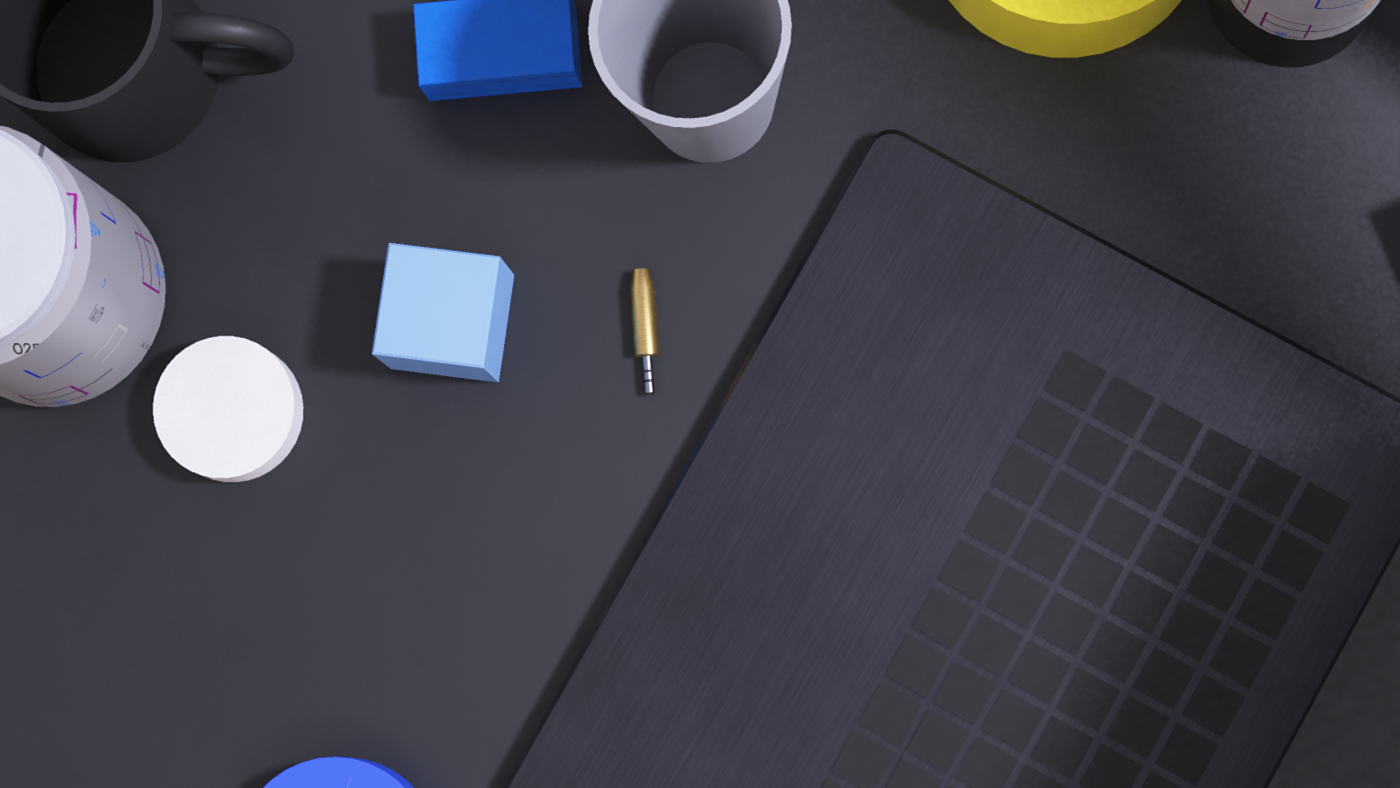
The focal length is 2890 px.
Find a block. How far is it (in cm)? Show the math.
Position in the image: (443, 312)
Endpoints: (379, 303), (507, 321)
Size in the image = sqrt((507 - 379)^2 + (321 - 303)^2) = 129 px
True size ≈ 4.7 cm
Distance = focal length * true size / size in the image = 2890 * 4.7 / 129 = 105.3 cm
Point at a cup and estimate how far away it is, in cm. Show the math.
Position in the image: (694, 68)
Endpoints: (603, 81), (780, 81)
Size in the image = 780 - 603 = 177 px
True size ≈ 5.8 cm
Distance = focal length * true size / size in the image = 2890 * 5.8 / 177 = 94.7 cm
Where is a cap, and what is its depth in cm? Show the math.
Position in the image: (228, 409)
Endpoints: (159, 380), (297, 437)
Size in the image = sqrt((297 - 159)^2 + (437 - 380)^2) = 149 px
True size ≈ 5.3 cm
Distance = focal length * true size / size in the image = 2890 * 5.3 / 149 = 102.8 cm
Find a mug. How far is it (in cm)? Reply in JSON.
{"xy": [104, 50], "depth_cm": 105.8}
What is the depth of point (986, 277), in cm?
101.7
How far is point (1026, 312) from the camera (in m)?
1.015
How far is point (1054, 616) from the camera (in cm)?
99.9
